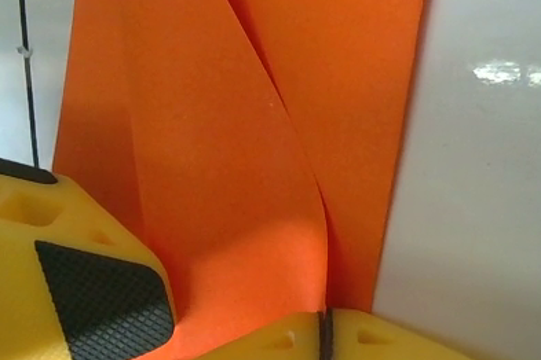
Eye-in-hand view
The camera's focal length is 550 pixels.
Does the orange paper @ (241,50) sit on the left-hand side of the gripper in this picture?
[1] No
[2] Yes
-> [2]
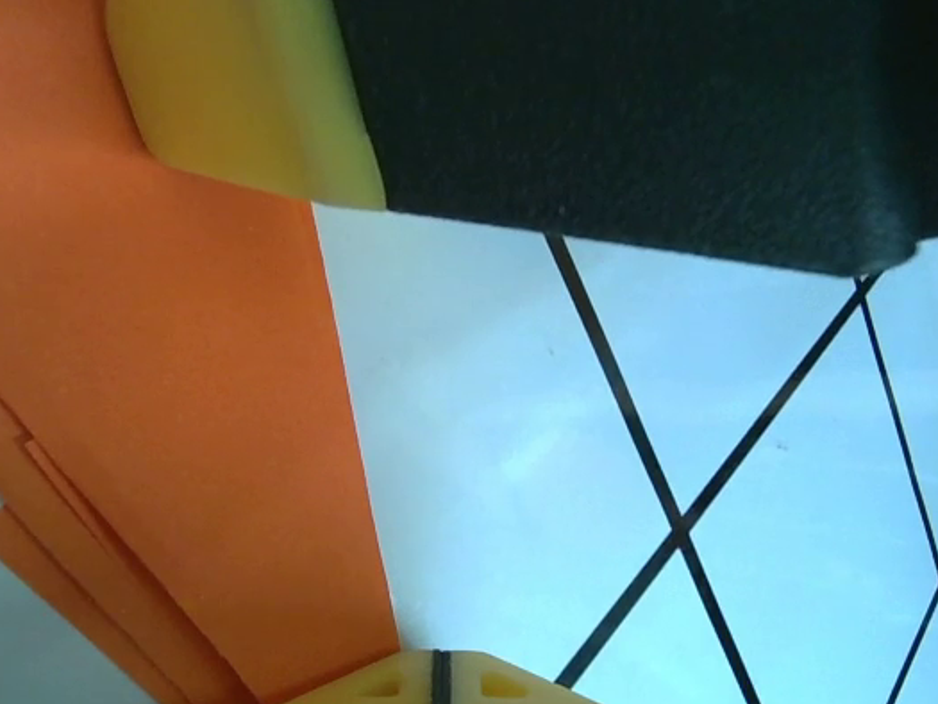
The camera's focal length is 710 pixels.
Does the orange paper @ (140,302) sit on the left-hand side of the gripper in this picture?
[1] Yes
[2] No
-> [1]
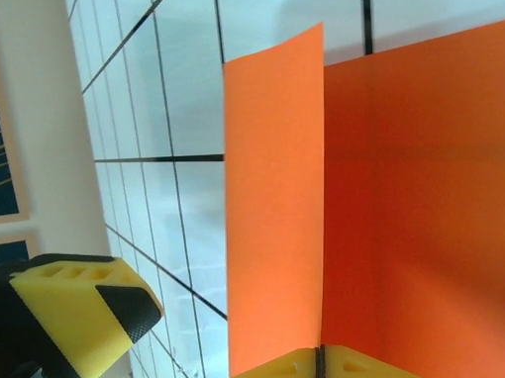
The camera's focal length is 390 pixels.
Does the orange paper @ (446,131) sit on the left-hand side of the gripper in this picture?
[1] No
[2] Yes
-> [1]
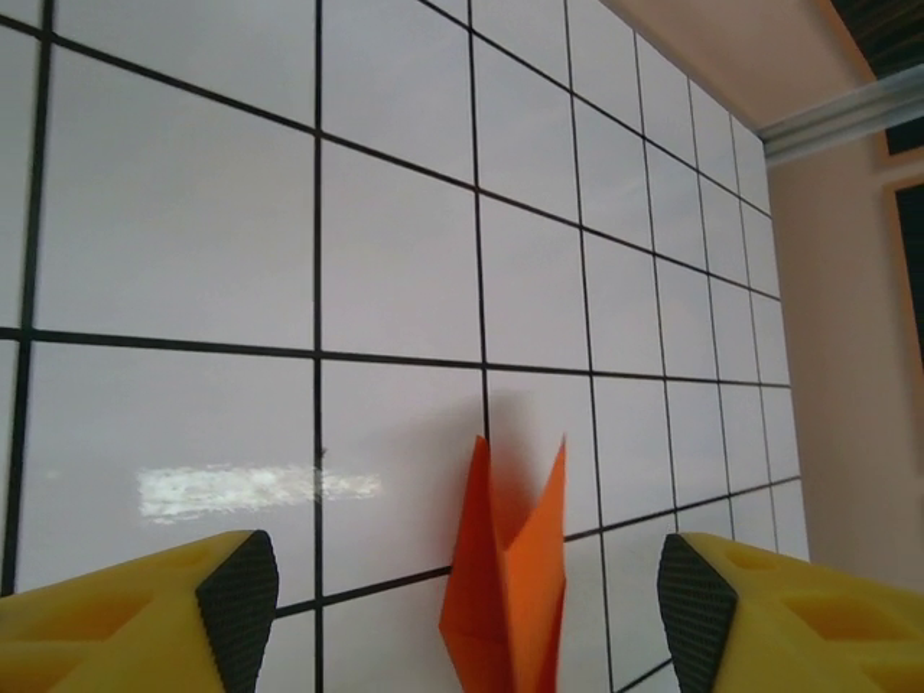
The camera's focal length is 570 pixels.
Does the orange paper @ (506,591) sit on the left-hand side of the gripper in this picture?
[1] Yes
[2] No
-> [2]
